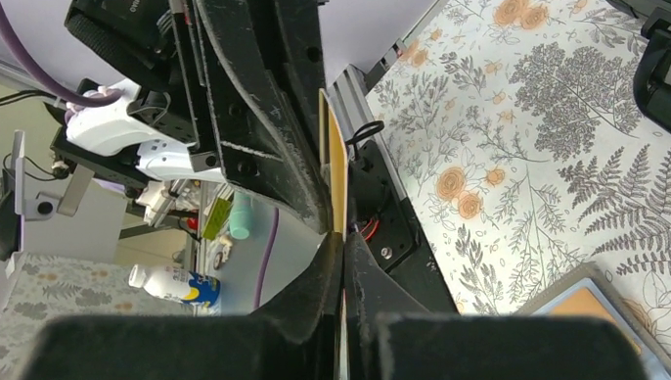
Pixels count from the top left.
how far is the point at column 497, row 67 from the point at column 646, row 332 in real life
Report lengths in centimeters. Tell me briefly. approx 30.5 cm
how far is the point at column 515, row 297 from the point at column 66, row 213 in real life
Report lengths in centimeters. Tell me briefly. approx 79.7 cm
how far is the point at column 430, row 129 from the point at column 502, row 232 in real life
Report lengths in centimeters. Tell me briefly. approx 17.7 cm
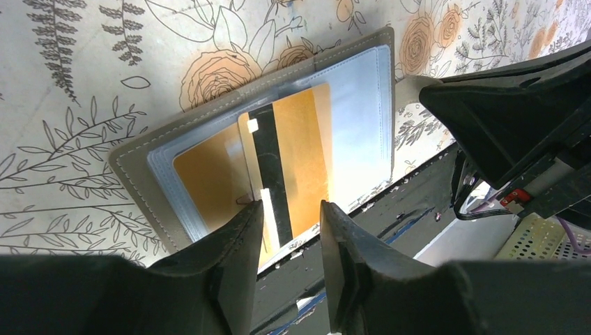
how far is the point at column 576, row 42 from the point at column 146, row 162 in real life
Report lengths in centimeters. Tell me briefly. approx 62.0 cm
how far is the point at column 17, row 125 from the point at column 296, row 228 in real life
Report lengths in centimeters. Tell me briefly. approx 13.3 cm
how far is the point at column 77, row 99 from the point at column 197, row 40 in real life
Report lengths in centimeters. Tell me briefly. approx 4.7 cm
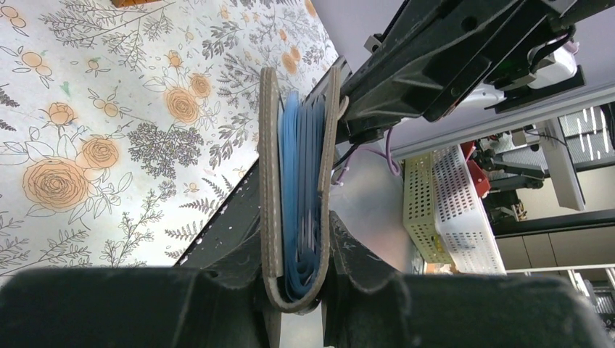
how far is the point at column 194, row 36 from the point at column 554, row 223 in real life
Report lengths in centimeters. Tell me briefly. approx 573.8 cm
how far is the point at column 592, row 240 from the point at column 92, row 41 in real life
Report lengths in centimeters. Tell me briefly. approx 572.4 cm
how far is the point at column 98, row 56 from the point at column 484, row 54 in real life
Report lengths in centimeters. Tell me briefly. approx 31.2 cm
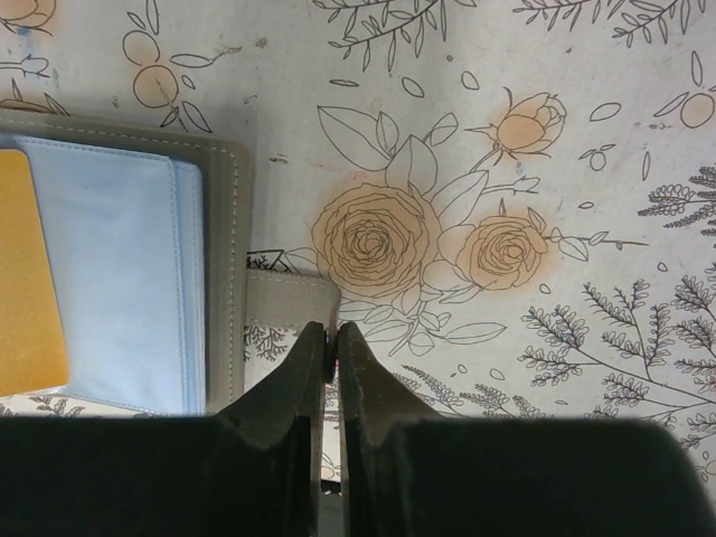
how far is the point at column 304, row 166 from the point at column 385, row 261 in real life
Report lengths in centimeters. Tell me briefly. approx 4.0 cm
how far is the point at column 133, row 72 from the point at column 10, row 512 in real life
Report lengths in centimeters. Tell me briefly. approx 12.9 cm
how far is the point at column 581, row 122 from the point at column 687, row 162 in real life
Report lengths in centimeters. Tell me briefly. approx 3.5 cm
